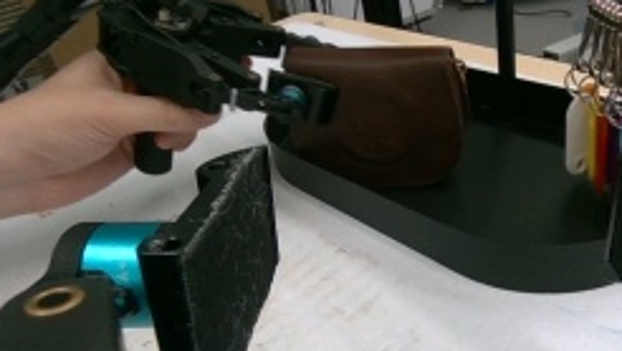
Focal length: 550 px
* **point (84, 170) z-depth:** 350 mm
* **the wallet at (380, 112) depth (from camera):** 316 mm
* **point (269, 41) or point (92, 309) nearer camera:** point (92, 309)
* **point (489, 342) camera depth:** 227 mm
